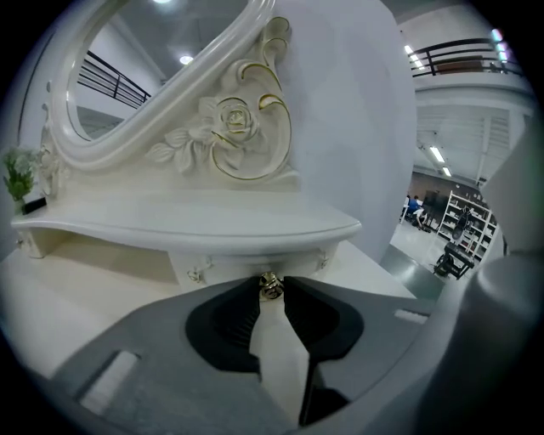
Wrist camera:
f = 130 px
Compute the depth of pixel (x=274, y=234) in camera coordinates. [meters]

Around 0.079 meters

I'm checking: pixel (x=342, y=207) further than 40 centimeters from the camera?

No

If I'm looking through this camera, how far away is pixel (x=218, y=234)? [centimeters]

Around 7.1 centimeters

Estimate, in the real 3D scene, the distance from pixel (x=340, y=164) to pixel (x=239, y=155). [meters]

Around 0.230 meters

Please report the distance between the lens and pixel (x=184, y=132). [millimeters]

Around 140 millimeters

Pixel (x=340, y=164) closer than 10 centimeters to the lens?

No

